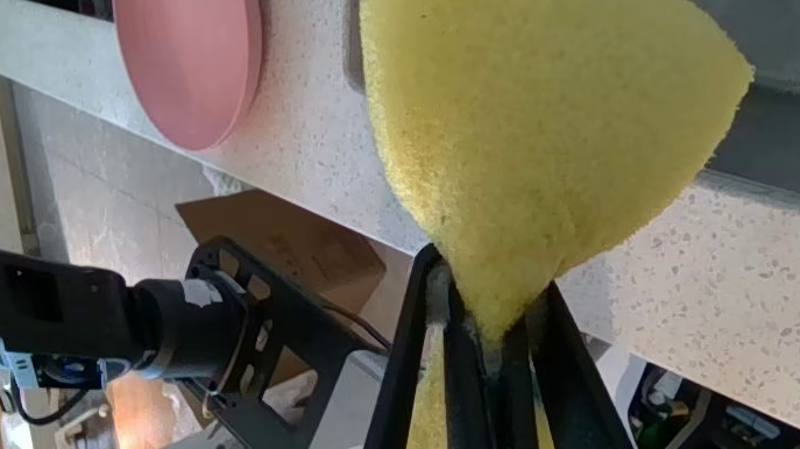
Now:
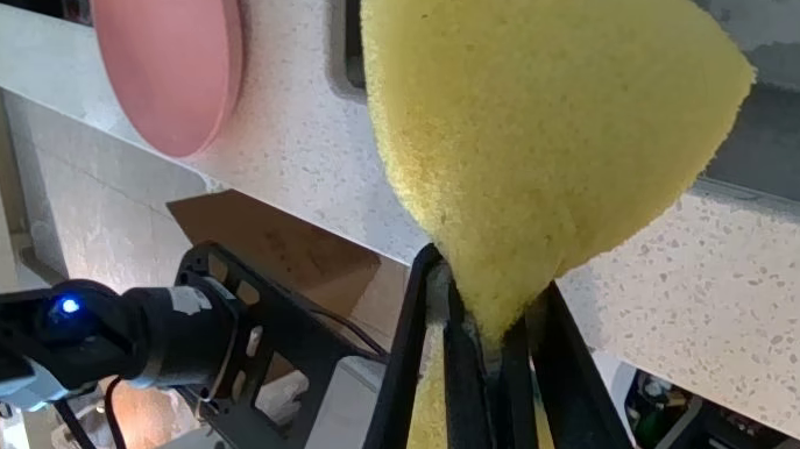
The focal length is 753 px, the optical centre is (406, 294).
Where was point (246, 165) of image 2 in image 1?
[261, 159]
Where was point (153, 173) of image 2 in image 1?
[160, 178]
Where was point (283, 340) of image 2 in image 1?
[293, 335]
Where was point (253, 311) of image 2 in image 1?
[263, 305]
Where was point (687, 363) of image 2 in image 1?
[697, 356]
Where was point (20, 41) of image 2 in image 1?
[39, 36]
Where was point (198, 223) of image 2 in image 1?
[205, 225]
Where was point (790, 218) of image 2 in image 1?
out of view
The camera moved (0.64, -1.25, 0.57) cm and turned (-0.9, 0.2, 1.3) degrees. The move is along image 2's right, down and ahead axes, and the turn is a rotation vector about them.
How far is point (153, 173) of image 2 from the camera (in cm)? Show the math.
Same point in image 1: (160, 178)
Lens distortion: small
Corrected for the turn = (160, 178) rotated by (0.9, -0.2, -1.3) degrees = (154, 171)
Shift in y = 171 - 173 = -2 px, too small to triangulate
Depth by eye ≈ 253.8 cm
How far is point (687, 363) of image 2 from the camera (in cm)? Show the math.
Same point in image 1: (697, 356)
Lens distortion: small
Corrected for the turn = (697, 356) rotated by (0.9, -0.2, -1.3) degrees = (695, 337)
Shift in y = 337 - 363 = -26 px
Pixels from centre = 337 - 294 = 43 px
Depth = (focal length * move down - pixels from centre * move ahead) / shift = (753 * (-1.25) - 43 * 0.57) / (-26) = (-941.25 - 24.51) / (-26) = -965.76 / (-26) = 37.1 cm
